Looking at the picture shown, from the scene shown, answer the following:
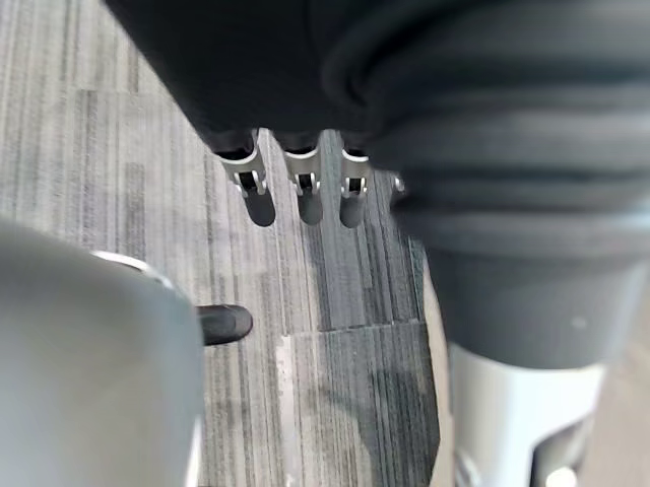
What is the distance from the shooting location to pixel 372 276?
2.076ft

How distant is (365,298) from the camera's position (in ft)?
2.040

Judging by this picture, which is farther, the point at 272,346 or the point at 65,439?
the point at 272,346

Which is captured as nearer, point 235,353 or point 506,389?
point 506,389

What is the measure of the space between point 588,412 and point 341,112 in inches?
3.35

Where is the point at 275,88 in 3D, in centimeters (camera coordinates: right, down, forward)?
(-1.3, -3.8, 7.2)

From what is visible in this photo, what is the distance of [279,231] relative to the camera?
1.959 ft

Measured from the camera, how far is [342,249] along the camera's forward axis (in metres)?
0.625

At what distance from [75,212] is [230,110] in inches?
22.99

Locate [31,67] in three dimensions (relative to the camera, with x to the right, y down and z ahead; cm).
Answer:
(-52.3, -32.2, 52.5)

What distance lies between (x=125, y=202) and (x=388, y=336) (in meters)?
0.544

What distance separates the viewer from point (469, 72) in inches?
1.83

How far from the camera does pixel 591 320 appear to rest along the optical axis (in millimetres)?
54

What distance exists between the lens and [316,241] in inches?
24.14

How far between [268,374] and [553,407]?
555mm

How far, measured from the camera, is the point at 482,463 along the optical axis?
0.226 ft

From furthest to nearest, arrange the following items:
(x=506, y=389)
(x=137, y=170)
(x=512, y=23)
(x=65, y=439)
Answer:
1. (x=137, y=170)
2. (x=65, y=439)
3. (x=506, y=389)
4. (x=512, y=23)

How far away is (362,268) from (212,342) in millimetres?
308

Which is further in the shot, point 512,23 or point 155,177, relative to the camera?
point 155,177

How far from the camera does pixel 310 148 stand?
14.4 cm

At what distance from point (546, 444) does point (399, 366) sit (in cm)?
59.7

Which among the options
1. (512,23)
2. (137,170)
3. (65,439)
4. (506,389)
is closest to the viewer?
(512,23)

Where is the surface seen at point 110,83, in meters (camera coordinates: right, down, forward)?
(-0.404, -0.307, 0.558)
